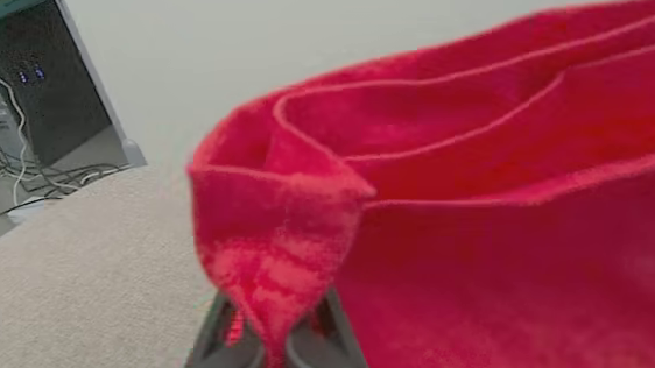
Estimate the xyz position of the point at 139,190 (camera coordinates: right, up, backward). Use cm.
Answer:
(-18.3, -0.6, -54.1)

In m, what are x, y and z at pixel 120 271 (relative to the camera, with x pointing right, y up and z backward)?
(-0.150, -0.063, -0.400)

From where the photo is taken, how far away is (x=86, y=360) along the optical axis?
31.5cm

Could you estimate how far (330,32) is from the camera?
2.447 ft

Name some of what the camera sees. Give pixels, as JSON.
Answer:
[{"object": "pinched red cloth", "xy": [513, 218]}]

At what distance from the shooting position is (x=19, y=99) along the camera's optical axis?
1.566 metres

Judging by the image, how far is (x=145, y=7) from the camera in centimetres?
89.0

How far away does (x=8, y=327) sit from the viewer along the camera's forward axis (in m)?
0.372

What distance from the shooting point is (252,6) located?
789 millimetres

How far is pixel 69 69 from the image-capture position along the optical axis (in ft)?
5.579

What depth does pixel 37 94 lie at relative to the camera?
161.1 centimetres
